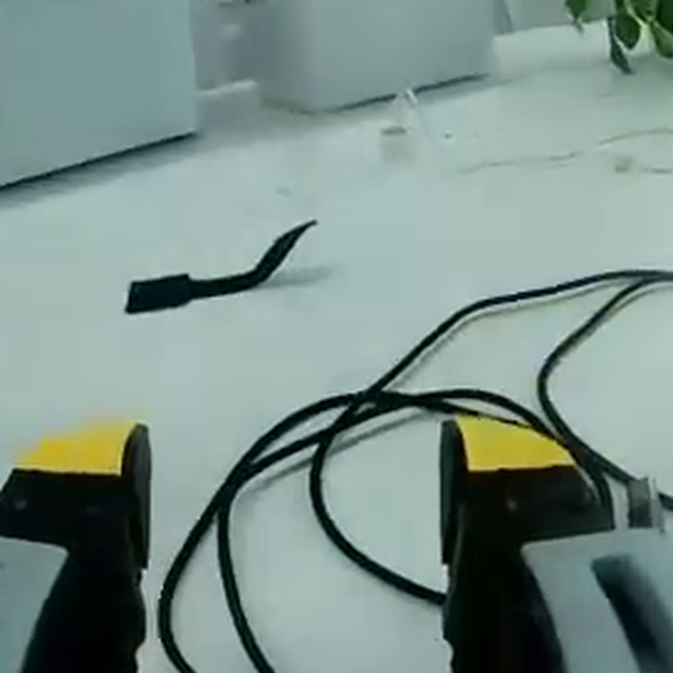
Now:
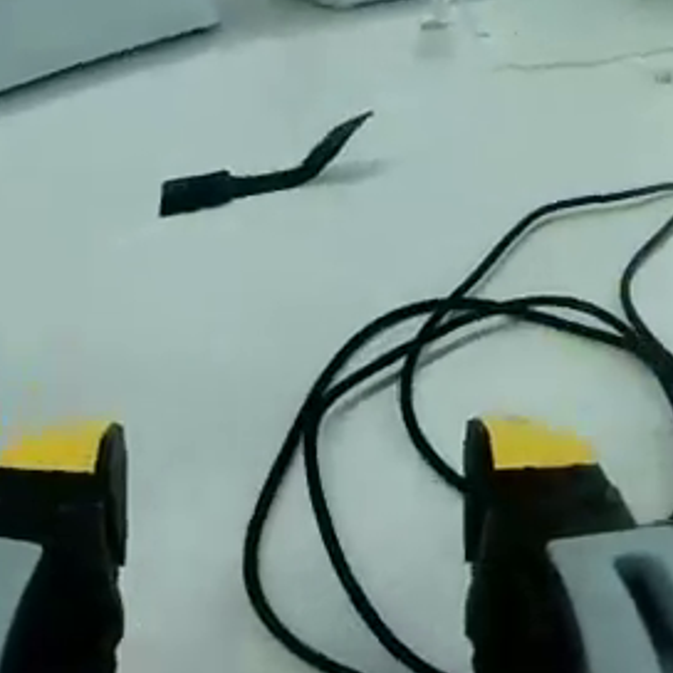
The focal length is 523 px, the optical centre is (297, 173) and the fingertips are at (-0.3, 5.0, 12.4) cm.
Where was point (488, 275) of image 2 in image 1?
[409, 371]
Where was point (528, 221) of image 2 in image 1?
[456, 318]
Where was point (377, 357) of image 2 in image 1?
[291, 443]
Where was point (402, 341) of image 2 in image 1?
[316, 429]
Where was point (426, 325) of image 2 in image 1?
[342, 416]
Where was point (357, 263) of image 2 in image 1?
[290, 360]
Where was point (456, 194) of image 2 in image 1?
[392, 295]
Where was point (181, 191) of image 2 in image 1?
[146, 291]
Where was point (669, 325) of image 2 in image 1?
[581, 413]
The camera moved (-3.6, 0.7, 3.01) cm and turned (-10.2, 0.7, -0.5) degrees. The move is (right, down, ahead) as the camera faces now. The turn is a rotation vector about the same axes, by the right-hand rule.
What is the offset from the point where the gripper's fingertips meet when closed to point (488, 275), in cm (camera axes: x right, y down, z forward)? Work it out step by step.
Same point in image 1: (409, 371)
Lens distortion: large, but it has little effect on this depth
Corrected for the turn = (409, 371) rotated by (10.2, -0.7, 0.5) degrees = (396, 271)
Shift in x = 396 - 488 = -92 px
Pixels from centre = 396 - 297 = 99 px
Depth = (focal length · move right - pixels from centre · move ahead) / shift = (523 · (-3.6) - 99 · 3.01) / (-92) = (-1882.8 - 297.99) / (-92) = -2180.79 / (-92) = 23.7 cm
Right of the camera ≈ 9.2 cm
Down from the camera ≈ 5.0 cm
Offset = (right, down, depth) - fingertips = (9.2, 5.0, 23.7) - (-0.3, 5.0, 12.4) = (9.5, 0.0, 11.3) cm
If I closed now, would that point be between the fingertips? no
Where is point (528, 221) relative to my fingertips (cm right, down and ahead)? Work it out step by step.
Same point in image 1: (456, 318)
Lens distortion: too large to triangulate
Depth ≈ 24.9 cm
Right of the camera ≈ 11.8 cm
Down from the camera ≈ 2.5 cm
Offset = (right, down, depth) - fingertips = (11.8, 2.5, 24.9) - (-0.3, 5.0, 12.4) = (12.1, -2.5, 12.5) cm
If I closed now, would that point be between the fingertips? no
